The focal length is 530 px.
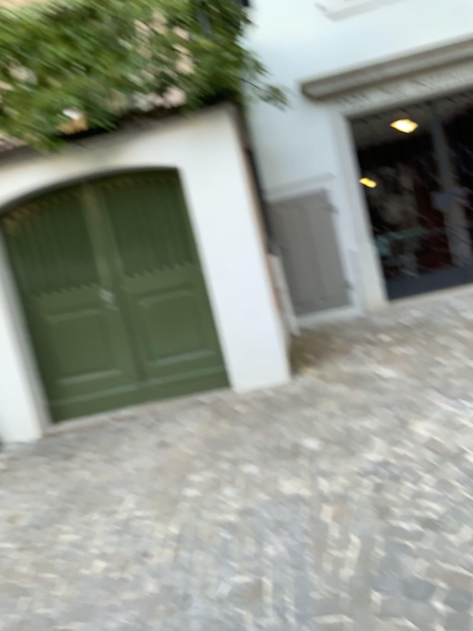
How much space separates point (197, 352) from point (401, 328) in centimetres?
168

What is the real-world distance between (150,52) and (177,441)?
103 inches

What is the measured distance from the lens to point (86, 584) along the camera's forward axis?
2.21m

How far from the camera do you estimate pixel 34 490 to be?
319 cm

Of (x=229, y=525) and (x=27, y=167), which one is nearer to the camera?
(x=229, y=525)

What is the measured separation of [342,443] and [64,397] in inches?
102

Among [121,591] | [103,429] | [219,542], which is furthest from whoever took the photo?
[103,429]

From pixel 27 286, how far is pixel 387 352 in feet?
9.52

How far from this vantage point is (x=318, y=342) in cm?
461

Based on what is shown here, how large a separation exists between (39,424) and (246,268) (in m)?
2.10

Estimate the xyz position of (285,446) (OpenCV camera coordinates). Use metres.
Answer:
(0.28, 0.75, 2.91)

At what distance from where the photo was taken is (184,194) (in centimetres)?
403

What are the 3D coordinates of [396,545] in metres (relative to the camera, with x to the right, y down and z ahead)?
(0.60, 0.88, 1.98)

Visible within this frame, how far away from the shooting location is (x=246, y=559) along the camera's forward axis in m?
2.10

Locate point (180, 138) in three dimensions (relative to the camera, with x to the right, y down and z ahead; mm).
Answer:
(-411, -1264, 3947)

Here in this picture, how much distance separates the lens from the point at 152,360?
4.37 m

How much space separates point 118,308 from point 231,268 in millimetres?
1026

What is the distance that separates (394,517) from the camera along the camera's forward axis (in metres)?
2.12

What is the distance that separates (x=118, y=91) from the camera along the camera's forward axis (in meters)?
3.80

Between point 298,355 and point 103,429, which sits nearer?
point 103,429

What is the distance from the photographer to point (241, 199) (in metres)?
3.97

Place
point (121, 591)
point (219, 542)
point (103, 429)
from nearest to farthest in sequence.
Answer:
point (121, 591) < point (219, 542) < point (103, 429)

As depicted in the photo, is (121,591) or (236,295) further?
(236,295)
